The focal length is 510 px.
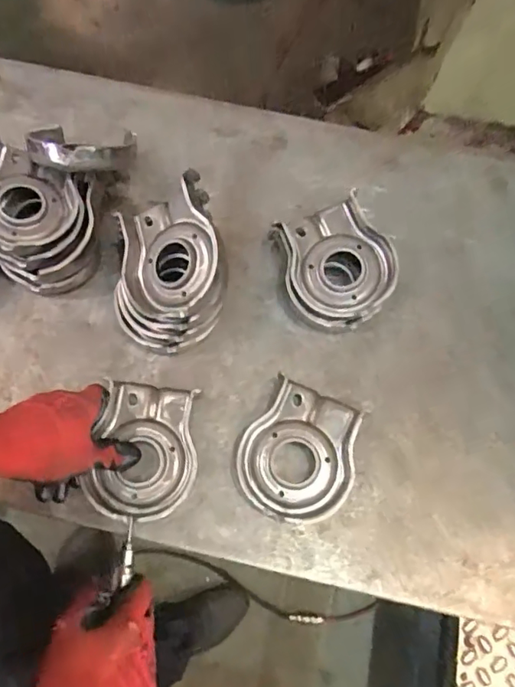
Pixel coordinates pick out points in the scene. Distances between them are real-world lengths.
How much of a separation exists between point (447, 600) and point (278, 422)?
210 mm

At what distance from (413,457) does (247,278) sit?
24.4cm

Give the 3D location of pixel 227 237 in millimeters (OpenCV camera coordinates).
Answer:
(-33, -115, 559)

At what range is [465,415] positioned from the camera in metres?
0.503

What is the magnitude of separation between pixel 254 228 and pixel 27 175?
23.8cm

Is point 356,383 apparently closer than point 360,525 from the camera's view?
No

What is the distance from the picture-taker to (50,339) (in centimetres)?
50.7

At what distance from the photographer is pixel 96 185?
53.4 cm

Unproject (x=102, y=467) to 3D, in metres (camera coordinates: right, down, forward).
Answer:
(-0.133, 0.107, 0.430)

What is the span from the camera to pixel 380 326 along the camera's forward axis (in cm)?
53.4

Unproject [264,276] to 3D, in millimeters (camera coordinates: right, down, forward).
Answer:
(6, -70, 549)

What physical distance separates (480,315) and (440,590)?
267 mm

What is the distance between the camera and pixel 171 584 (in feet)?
3.593

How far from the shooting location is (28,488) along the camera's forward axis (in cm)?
46.4

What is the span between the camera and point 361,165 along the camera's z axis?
613 mm

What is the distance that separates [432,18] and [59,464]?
1.521 m

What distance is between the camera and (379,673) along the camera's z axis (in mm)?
1070

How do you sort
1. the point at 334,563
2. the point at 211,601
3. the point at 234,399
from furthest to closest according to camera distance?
1. the point at 211,601
2. the point at 234,399
3. the point at 334,563

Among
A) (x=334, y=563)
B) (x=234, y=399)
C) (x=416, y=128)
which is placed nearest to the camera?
(x=334, y=563)

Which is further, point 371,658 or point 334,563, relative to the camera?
point 371,658

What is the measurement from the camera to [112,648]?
1.222 feet

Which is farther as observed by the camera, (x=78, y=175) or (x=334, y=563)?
(x=78, y=175)

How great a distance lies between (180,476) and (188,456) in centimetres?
2.0
